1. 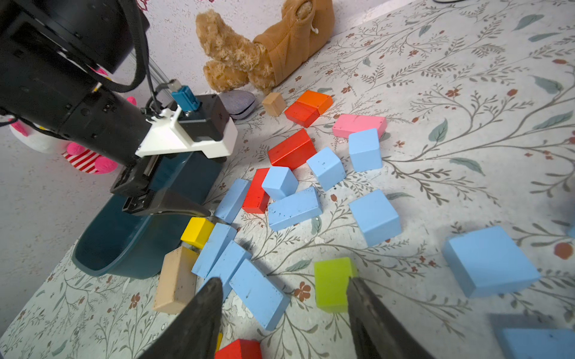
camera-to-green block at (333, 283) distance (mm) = 150
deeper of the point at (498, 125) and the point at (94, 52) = point at (498, 125)
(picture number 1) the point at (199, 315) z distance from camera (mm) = 71
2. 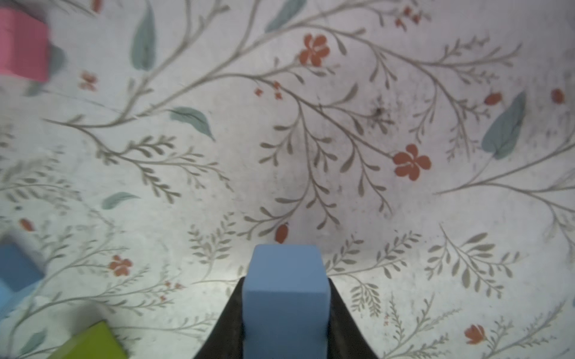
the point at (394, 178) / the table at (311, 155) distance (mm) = 47
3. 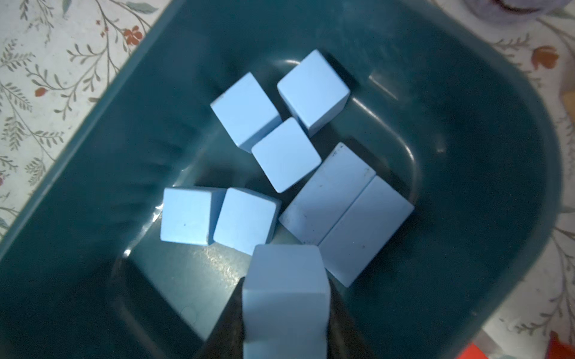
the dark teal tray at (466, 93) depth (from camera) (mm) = 85
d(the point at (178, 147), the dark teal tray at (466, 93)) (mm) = 157
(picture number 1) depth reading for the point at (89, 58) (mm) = 162
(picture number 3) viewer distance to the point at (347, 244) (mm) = 116
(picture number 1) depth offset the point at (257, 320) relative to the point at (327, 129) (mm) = -124
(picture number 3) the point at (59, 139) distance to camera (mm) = 167
